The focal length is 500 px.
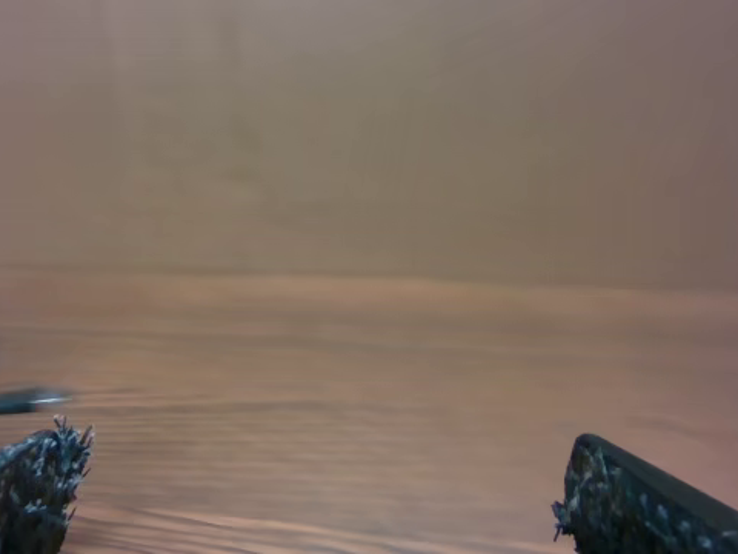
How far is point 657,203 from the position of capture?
591 mm

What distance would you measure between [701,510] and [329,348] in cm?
42.3

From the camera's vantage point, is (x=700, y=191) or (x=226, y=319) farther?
(x=700, y=191)

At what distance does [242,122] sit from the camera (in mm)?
576

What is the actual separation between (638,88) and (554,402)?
352mm

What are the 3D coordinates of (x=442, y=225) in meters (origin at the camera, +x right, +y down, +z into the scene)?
(0.087, -0.062, 0.613)

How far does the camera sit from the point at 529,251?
621 mm

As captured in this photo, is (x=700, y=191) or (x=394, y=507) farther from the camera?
(x=700, y=191)

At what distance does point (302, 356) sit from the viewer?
1.541 feet

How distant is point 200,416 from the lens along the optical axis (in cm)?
38.7

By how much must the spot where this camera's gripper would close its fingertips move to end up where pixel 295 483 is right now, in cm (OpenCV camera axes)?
(-4.1, 10.3, 23.5)

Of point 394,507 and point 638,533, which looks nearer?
point 638,533

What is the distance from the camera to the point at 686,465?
0.35 metres

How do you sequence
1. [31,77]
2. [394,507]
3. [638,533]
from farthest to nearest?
[31,77]
[394,507]
[638,533]

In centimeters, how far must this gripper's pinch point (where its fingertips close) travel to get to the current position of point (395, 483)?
26.0

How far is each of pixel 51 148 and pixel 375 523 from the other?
0.59m

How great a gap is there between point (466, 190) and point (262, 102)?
0.26 metres

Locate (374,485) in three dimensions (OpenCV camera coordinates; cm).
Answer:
(0.3, 13.7, 33.1)

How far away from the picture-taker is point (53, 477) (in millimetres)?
81

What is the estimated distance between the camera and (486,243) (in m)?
0.62

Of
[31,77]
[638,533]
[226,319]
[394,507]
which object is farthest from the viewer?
[31,77]

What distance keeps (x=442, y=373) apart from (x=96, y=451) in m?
0.28

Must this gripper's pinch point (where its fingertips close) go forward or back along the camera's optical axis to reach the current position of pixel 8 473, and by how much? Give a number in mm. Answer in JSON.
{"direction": "back", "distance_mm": 25}

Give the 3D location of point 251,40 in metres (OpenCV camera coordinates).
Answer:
(-0.131, -0.262, 0.542)

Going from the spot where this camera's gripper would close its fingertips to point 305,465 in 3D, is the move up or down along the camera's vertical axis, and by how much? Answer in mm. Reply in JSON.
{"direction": "down", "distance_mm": 96}

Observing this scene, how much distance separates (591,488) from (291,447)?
299 millimetres

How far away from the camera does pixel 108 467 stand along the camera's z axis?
0.34 meters
